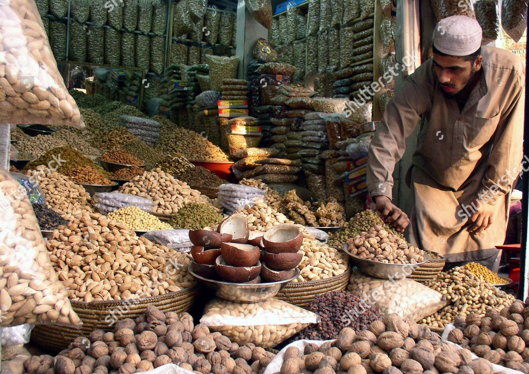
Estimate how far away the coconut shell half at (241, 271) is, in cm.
146.8
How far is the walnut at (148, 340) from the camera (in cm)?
122.4
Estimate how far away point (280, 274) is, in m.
1.524
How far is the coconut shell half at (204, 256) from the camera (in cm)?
155.7
